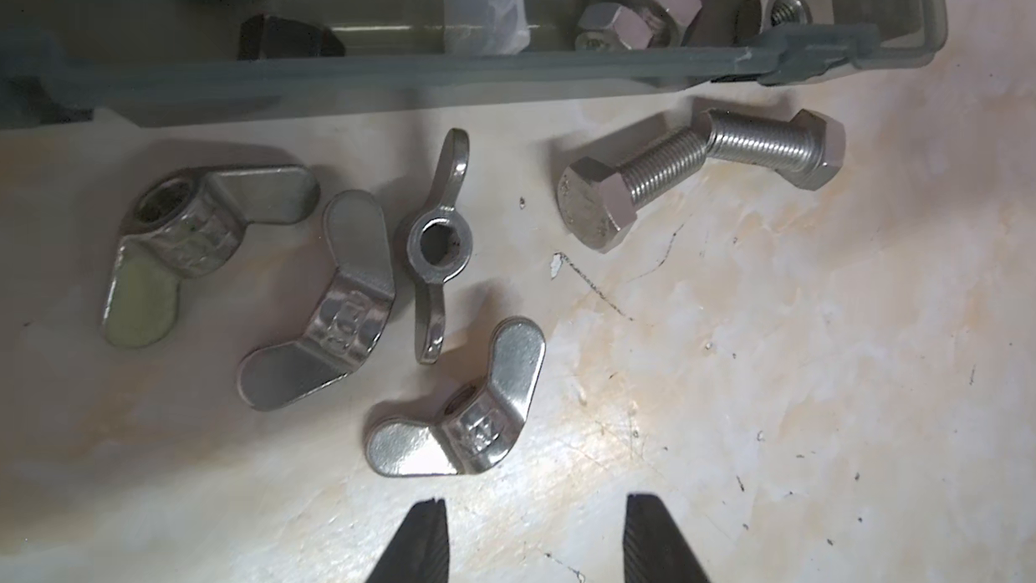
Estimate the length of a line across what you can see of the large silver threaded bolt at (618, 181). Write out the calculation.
Real size ~ 4.5 cm
Opposite edges: (568, 228), (671, 133)
Apparent size = sqrt((671 - 568)**2 + (228 - 133)**2) = 140 px
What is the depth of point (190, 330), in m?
0.135
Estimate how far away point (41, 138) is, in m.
0.125
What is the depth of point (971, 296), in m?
0.256
